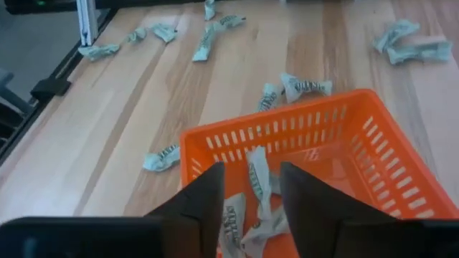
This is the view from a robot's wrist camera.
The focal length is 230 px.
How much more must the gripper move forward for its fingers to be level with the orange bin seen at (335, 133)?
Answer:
96 mm
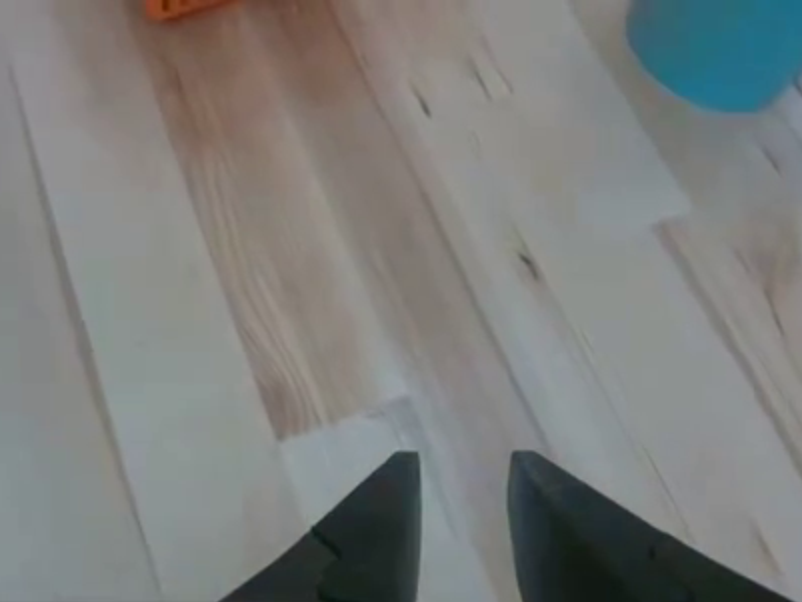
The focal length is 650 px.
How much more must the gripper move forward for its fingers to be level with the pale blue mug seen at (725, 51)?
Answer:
168 mm
